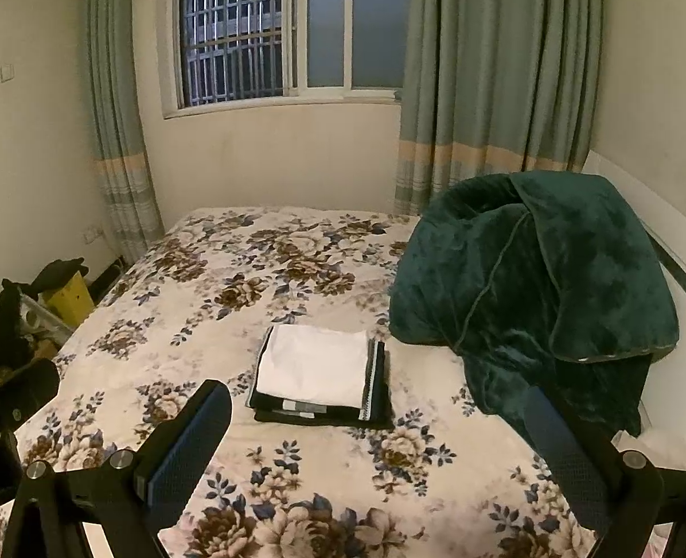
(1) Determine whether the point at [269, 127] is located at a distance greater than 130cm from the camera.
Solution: Yes
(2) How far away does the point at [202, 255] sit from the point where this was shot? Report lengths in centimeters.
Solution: 131.6cm
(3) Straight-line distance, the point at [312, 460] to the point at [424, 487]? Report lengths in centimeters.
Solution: 24.0cm
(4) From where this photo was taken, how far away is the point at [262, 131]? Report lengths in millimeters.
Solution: 1641mm
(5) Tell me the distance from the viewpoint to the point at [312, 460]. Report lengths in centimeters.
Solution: 67.5cm
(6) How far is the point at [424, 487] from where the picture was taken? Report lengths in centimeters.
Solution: 61.2cm
